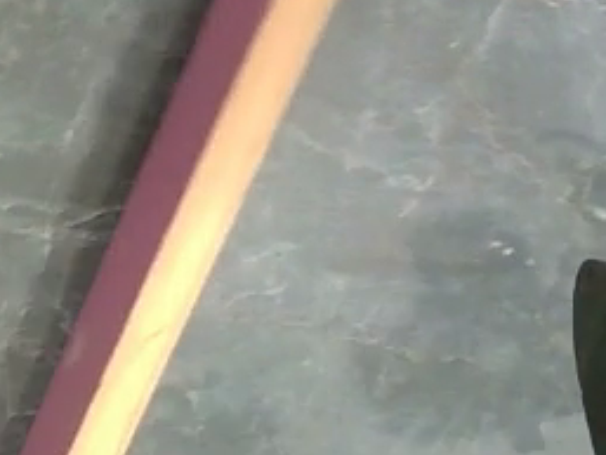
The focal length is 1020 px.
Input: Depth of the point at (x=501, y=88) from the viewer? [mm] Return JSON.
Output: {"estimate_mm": 284}
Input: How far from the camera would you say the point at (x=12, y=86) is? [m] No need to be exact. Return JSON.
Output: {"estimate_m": 0.21}
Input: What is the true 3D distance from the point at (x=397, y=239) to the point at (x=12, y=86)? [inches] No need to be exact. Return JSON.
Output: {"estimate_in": 5}
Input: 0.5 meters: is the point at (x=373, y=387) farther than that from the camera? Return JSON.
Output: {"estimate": false}
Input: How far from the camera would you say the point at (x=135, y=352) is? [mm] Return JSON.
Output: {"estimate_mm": 246}
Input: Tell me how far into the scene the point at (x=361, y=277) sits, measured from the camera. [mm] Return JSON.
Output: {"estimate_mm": 295}
